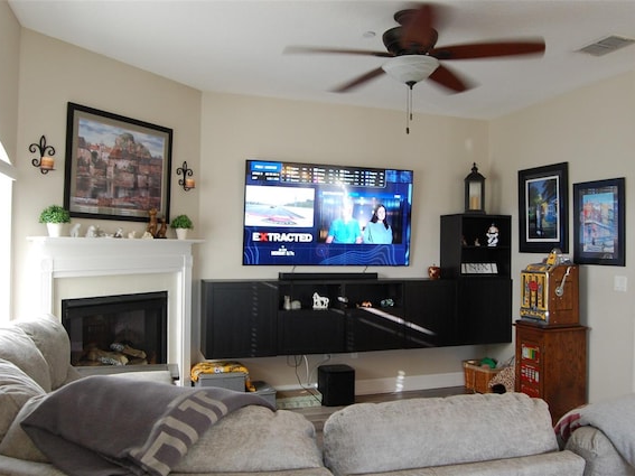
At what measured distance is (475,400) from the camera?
1412 millimetres

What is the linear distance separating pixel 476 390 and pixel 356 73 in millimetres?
3239

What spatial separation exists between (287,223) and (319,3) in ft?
7.34

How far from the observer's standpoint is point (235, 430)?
121 cm

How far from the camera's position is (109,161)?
3.95m

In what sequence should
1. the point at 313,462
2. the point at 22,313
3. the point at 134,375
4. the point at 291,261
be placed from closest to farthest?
1. the point at 313,462
2. the point at 134,375
3. the point at 22,313
4. the point at 291,261

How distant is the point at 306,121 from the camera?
5.00 m

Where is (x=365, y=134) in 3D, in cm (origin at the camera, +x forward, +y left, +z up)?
(520, -48, 103)

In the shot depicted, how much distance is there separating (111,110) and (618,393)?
4465 millimetres

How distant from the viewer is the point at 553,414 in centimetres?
414

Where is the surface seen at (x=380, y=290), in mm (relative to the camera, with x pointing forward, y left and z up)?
(5166, -627, -525)

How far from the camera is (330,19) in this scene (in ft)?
10.3

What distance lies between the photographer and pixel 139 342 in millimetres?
4319

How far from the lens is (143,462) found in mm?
1090

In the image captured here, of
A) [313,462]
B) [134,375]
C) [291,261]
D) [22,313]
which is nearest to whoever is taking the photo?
[313,462]

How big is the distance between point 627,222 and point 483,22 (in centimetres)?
197

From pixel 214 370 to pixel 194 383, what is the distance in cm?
23

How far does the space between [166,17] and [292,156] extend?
6.42ft

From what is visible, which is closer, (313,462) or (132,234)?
(313,462)

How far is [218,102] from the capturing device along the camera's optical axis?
4743mm

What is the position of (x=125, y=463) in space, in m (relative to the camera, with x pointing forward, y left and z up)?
(1.12, 0.41, -0.48)

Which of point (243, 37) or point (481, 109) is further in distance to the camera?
point (481, 109)

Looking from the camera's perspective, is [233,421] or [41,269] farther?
[41,269]
